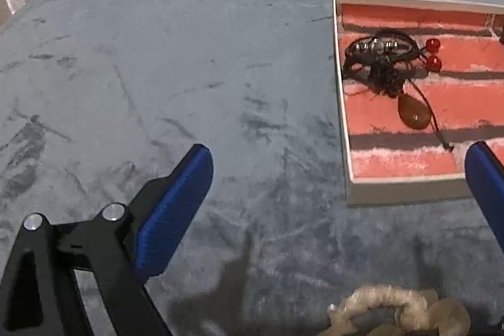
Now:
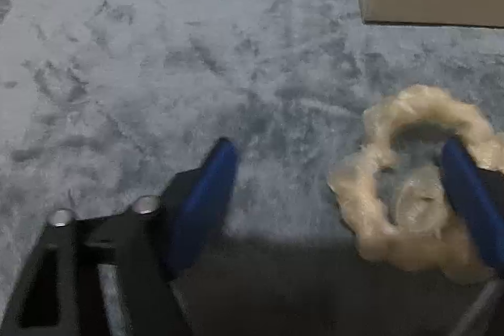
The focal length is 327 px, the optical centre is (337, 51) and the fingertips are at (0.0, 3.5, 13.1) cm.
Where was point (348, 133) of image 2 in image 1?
[328, 298]
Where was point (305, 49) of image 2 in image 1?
[299, 233]
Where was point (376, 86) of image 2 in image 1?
[351, 264]
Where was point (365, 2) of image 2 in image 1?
[347, 194]
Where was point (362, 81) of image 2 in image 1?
[341, 261]
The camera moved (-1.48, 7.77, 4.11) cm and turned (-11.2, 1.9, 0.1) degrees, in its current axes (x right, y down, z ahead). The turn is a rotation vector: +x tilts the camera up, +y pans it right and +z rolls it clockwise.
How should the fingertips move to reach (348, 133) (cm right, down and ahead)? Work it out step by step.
Same point in image 1: (328, 298)
Lens distortion: too large to triangulate
Estimated depth ~ 13.1 cm
Right of the camera = (x - centre x) * depth / focal length = (348 - 337) * 13.1 / 327 = 0.4 cm
Down from the camera = (y - centre y) * depth / focal length = (133 - 51) * 13.1 / 327 = 3.3 cm
Offset = (right, down, depth) - fingertips = (0.4, 3.3, 13.1) - (0.0, 3.5, 13.1) = (0.4, -0.2, 0.0) cm
Would the fingertips close on that exact spot? yes
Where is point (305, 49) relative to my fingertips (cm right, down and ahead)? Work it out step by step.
Same point in image 1: (299, 233)
Lens distortion: too large to triangulate
Estimated depth ~ 15.8 cm
Right of the camera = (x - centre x) * depth / focal length = (305 - 337) * 15.8 / 327 = -1.5 cm
Down from the camera = (y - centre y) * depth / focal length = (49 - 51) * 15.8 / 327 = -0.1 cm
Offset = (right, down, depth) - fingertips = (-1.5, -0.1, 15.8) - (0.0, 3.5, 13.1) = (-1.5, -3.6, 2.7) cm
Would the fingertips close on that exact spot? no
